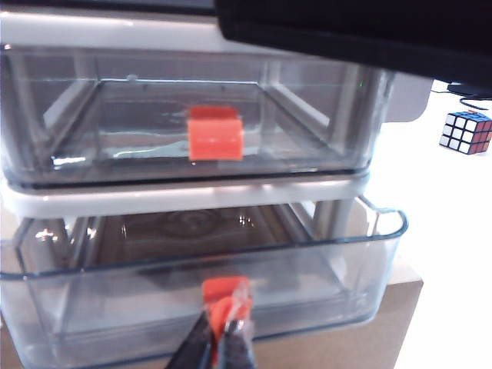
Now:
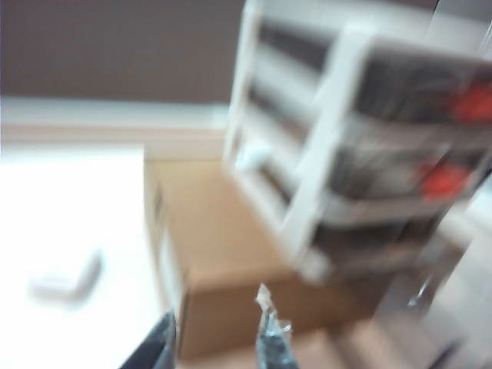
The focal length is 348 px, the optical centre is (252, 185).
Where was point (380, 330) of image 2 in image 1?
out of view
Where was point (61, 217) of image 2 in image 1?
out of view
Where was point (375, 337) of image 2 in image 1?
out of view
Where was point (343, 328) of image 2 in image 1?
out of view
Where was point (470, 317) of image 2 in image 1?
out of view
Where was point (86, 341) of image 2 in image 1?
out of view
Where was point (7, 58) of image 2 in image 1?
out of view
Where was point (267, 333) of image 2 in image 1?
on the gripper
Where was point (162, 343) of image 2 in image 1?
on the gripper
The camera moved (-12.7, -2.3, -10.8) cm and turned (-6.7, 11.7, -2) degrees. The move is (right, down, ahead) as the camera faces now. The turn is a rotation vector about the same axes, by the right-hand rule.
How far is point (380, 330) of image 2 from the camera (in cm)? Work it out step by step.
In image 1: out of view, so can't triangulate
Depth ≈ 30.8 cm
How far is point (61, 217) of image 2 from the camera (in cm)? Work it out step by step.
In image 1: out of view, so can't triangulate
Depth ≈ 35.8 cm
